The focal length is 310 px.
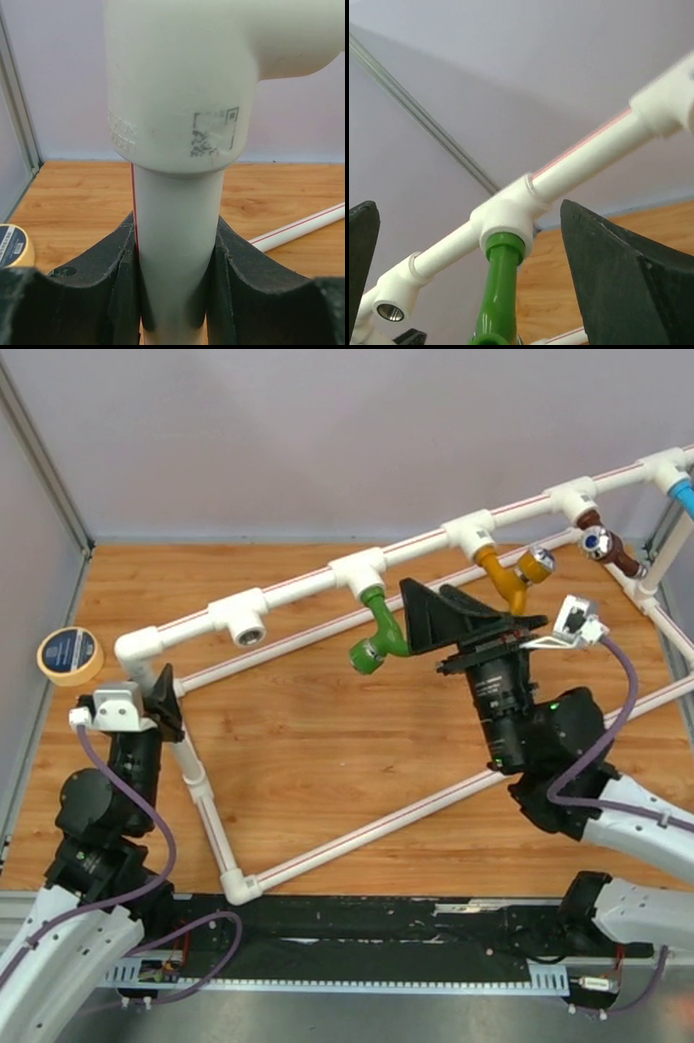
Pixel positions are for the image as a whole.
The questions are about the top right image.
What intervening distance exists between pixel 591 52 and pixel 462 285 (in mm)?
660

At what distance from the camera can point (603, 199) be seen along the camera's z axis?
0.84 m

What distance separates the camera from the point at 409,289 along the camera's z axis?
281 millimetres

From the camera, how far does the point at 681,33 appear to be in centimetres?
53.3

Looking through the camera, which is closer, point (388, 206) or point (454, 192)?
point (388, 206)

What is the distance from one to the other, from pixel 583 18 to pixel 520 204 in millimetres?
465

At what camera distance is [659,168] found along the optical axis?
714 millimetres

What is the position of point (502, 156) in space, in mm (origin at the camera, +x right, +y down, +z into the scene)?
(-58, -46, 891)

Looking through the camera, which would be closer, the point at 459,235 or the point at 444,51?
the point at 459,235

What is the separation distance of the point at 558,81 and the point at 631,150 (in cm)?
49.1

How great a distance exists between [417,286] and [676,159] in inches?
23.19

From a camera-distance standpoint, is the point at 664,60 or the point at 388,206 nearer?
the point at 664,60

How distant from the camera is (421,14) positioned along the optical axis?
68.5 cm

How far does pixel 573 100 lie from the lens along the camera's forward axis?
68.7cm

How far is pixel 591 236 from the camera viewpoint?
0.382ft

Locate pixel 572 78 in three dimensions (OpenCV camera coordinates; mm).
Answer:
(101, -193, 652)

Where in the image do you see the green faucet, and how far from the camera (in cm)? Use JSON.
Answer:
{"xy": [500, 288], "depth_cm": 17.9}

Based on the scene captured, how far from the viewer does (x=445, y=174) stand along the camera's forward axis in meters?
0.91
